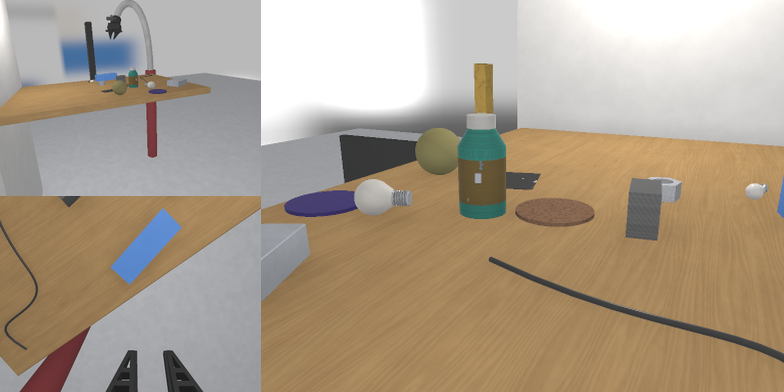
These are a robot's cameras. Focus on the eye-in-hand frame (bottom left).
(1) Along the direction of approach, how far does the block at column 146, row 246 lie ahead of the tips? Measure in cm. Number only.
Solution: 24.5
